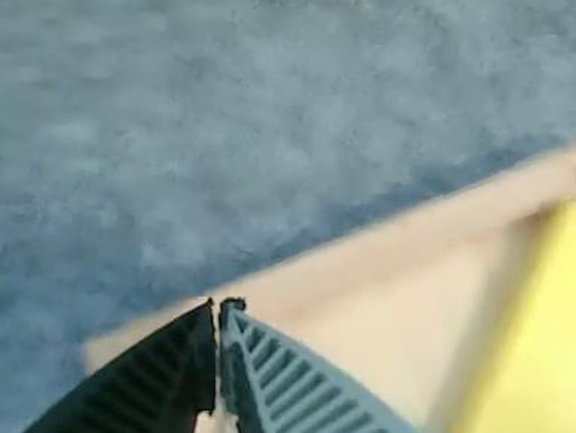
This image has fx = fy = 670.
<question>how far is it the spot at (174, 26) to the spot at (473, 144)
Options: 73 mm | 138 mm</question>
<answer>73 mm</answer>
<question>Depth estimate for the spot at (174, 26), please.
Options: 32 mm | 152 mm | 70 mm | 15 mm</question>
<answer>152 mm</answer>
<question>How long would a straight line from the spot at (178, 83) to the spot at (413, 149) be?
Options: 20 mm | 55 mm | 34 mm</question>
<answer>55 mm</answer>
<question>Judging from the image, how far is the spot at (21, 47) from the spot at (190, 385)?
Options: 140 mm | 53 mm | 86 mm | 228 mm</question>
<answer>86 mm</answer>
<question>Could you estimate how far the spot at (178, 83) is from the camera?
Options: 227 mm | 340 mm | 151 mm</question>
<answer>151 mm</answer>
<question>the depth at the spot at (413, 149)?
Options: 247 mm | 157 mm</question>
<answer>157 mm</answer>
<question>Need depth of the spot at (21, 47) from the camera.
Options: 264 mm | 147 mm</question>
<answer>147 mm</answer>
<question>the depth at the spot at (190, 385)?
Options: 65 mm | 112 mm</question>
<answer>112 mm</answer>
